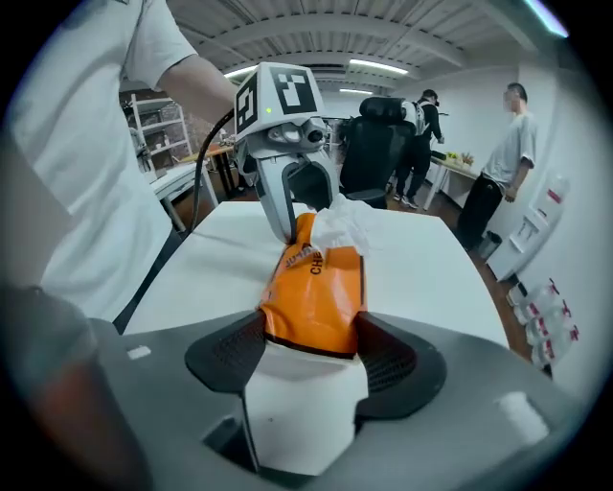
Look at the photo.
1. Given 7 centimetres, is the tissue seen at 347,225 nearer the camera than that?
no
2. Distance from the tissue seen at 347,225 to the pack seen at 316,298 (centimetres)?
5.7 centimetres
3. Which is closer to the camera if you compare the pack seen at 316,298 and the point at 266,230?
the pack seen at 316,298
